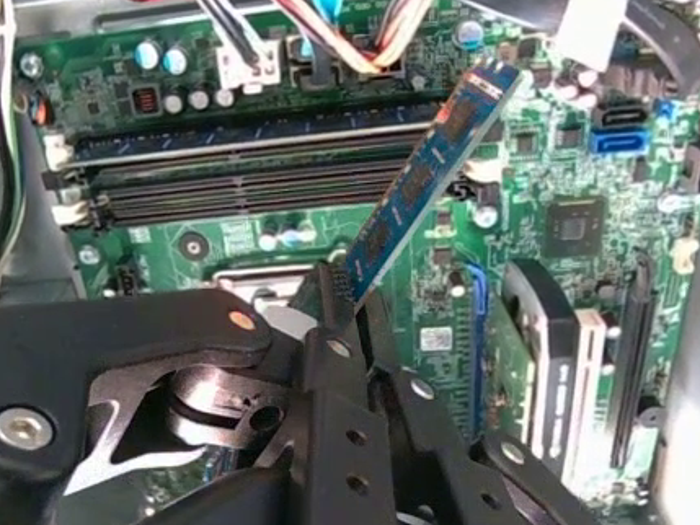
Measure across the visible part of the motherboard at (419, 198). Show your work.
Actual size ≈ 25.8 cm
Opposite edges: (18, 88), (690, 273)
Apparent size = sqrt((690 - 18)^2 + (273 - 88)^2) = 697 px
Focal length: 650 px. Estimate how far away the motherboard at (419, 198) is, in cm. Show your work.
Distance = focal length * actual size / apparent size = 650 * 25.8 / 697 = 24.1 cm
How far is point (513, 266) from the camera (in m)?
0.222
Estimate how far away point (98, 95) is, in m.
0.230
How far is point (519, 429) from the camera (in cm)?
21.1
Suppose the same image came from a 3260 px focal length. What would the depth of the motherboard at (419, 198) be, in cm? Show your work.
Distance = focal length * actual size / apparent size = 3260 * 25.8 / 697 = 120.7 cm
